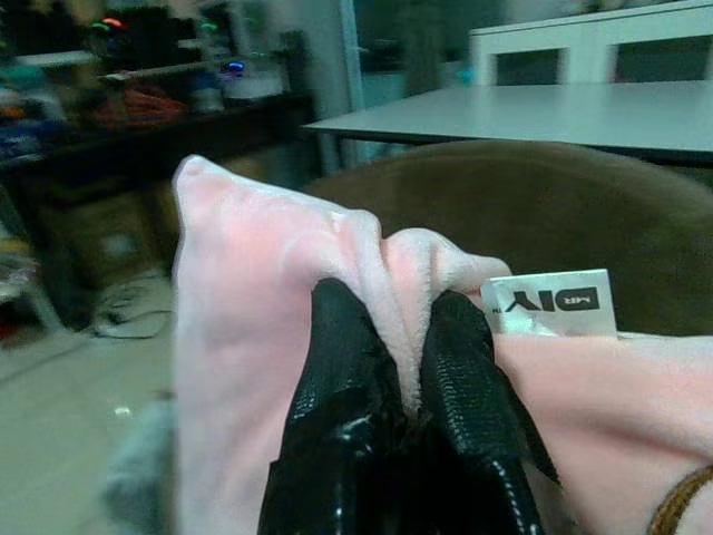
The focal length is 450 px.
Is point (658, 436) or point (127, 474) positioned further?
point (127, 474)

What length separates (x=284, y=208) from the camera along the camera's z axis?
5.10 inches

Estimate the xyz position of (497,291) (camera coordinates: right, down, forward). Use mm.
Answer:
(33, 6, 104)

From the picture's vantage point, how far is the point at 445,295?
0.083 meters

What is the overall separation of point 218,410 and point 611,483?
0.103 m

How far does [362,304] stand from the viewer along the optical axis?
7.8 centimetres

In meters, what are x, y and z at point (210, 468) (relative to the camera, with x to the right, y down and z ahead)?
(-0.044, 0.062, 0.136)

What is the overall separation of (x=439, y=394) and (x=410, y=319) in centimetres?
1.5

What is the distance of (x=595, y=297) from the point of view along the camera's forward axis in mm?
102

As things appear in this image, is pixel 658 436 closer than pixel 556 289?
Yes

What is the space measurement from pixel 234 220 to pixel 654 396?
0.114m

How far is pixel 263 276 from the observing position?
12.1 centimetres

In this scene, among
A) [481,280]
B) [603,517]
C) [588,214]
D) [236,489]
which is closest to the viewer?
[603,517]

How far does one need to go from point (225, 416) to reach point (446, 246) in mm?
84

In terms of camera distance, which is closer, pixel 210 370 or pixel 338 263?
pixel 338 263

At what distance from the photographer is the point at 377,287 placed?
0.260 feet

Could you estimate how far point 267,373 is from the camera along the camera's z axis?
124mm

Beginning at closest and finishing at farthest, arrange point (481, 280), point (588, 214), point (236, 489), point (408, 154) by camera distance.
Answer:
1. point (481, 280)
2. point (236, 489)
3. point (588, 214)
4. point (408, 154)

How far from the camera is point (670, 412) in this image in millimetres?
80

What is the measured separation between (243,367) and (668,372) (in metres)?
0.102

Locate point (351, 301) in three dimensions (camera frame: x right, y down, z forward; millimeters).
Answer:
(-1, 6, 78)

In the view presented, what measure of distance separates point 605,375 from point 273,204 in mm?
96

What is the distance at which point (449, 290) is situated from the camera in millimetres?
89
